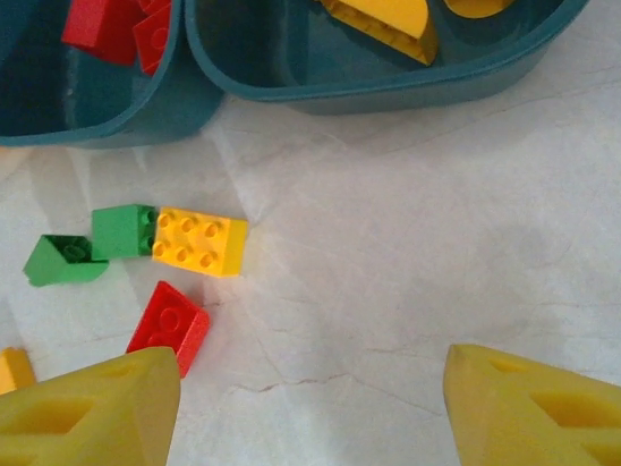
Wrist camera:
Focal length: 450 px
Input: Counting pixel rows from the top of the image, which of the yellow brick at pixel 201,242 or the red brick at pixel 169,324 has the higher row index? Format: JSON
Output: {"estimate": "the red brick"}
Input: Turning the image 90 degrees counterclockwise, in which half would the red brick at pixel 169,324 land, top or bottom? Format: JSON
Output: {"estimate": "bottom"}
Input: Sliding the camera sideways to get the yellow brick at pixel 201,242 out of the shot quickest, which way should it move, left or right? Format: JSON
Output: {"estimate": "right"}
